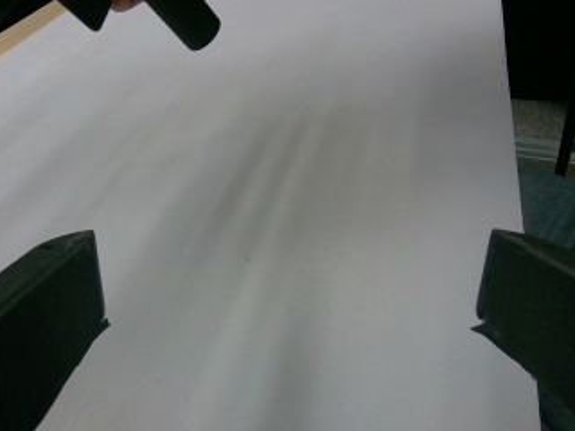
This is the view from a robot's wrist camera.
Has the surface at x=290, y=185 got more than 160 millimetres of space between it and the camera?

yes

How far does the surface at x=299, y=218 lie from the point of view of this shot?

That's 24.8 centimetres.

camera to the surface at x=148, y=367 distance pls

About 18.5 centimetres.

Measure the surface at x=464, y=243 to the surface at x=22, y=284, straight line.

My estimate is 22.4 centimetres.

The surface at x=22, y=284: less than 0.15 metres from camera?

yes

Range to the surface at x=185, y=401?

17.5 centimetres from the camera.

